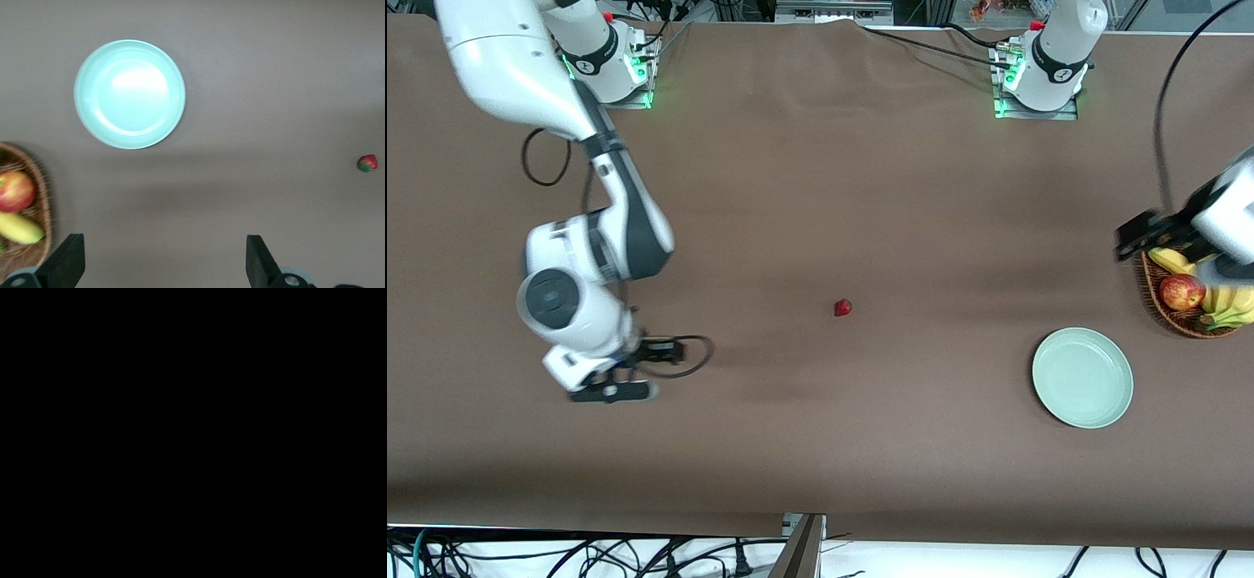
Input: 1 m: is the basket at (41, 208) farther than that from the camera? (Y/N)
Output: N
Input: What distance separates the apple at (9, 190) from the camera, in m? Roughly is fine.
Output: 0.46 m
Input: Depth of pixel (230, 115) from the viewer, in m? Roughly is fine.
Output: 0.53 m
